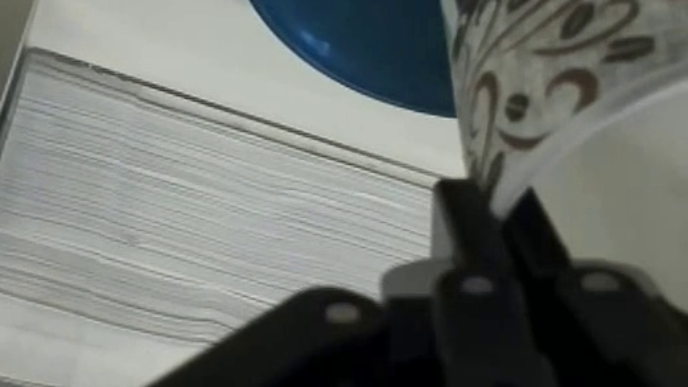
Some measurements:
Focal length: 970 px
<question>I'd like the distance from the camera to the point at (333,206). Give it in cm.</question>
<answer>approximately 48.1 cm</answer>
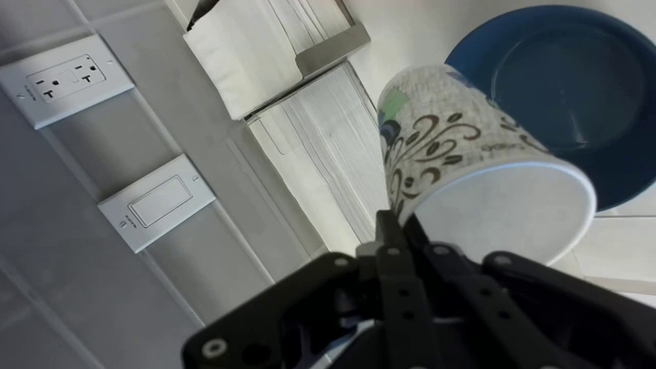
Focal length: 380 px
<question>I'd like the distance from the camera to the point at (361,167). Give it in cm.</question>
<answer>approximately 47.9 cm</answer>
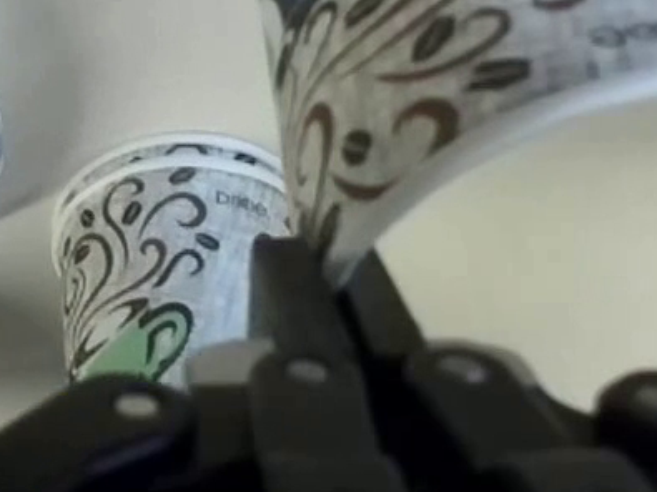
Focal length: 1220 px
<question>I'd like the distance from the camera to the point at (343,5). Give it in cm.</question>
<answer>approximately 17.6 cm</answer>
